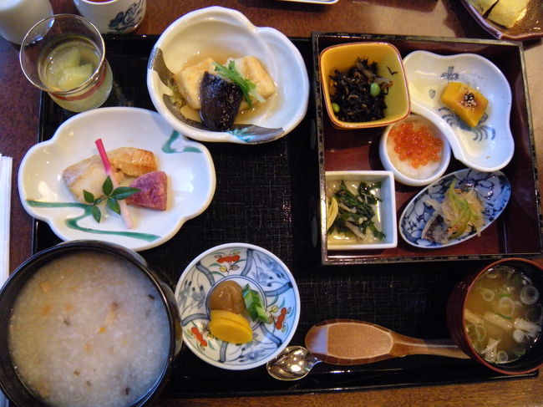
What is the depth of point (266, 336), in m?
0.506
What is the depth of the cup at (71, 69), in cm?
51.8
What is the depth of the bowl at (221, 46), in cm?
54.3
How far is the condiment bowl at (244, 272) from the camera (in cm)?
52.1
